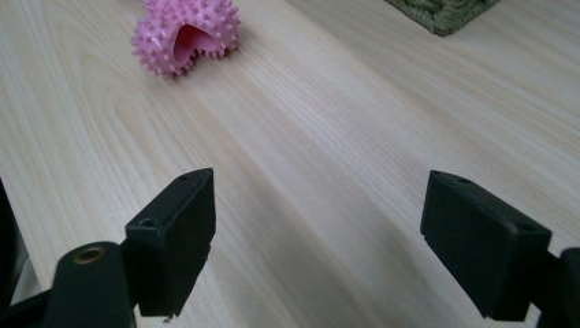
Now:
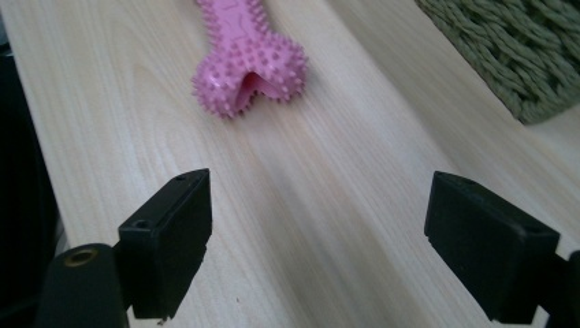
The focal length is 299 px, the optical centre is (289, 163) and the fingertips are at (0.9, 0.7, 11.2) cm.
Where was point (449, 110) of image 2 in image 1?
[374, 37]
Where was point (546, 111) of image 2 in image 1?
[452, 12]
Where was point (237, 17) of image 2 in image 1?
out of view
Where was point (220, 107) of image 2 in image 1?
[160, 59]
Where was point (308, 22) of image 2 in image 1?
out of view
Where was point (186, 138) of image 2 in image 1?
[135, 105]
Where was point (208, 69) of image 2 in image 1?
[144, 25]
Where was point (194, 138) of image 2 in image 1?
[143, 103]
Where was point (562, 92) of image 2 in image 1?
out of view
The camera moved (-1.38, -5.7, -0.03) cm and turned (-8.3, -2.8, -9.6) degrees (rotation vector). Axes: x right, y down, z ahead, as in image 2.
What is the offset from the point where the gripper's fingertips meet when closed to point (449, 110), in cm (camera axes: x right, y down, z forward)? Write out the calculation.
Match in image 1: (374, 37)
Lens distortion: small
Corrected for the turn = (374, 37) rotated by (8.3, 2.8, 9.6) degrees = (423, -1)
Shift in y = -1 − 110 = -111 px
Pixels from centre = -1 − 163 = -164 px
Depth = (focal length × move down − pixels from centre × move ahead) / shift = (299 × (-5.7) − (-164) × (-0.03)) / (-111) = (-1704.3 − 4.92) / (-111) = -1709.22 / (-111) = 15.4 cm
Right of the camera = (x − centre x) × depth / focal length = (449 − 289) × 15.4 / 299 = 8.2 cm
Down from the camera = (y − centre y) × depth / focal length = (110 − 163) × 15.4 / 299 = -2.7 cm
Offset = (right, down, depth) − fingertips = (8.2, -2.7, 15.4) − (0.9, 0.7, 11.2) = (7.3, -3.4, 4.2) cm
Between the fingers? no
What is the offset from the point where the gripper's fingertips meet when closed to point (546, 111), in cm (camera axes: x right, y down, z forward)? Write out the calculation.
Match in image 1: (452, 12)
Lens distortion: small
Corrected for the turn = (452, 12) rotated by (8.3, 2.8, 9.6) degrees = (516, -18)
Shift in y = -18 − 111 = -129 px
Pixels from centre = -18 − 163 = -181 px
Depth = (focal length × move down − pixels from centre × move ahead) / shift = (299 × (-5.7) − (-181) × (-0.03)) / (-129) = (-1704.3 − 5.43) / (-129) = -1709.73 / (-129) = 13.3 cm
Right of the camera ≈ 11.6 cm
Down from the camera ≈ -2.4 cm
Offset = (right, down, depth) − fingertips = (11.6, -2.4, 13.3) − (0.9, 0.7, 11.2) = (10.7, -3.1, 2.1) cm
Between the fingers? no
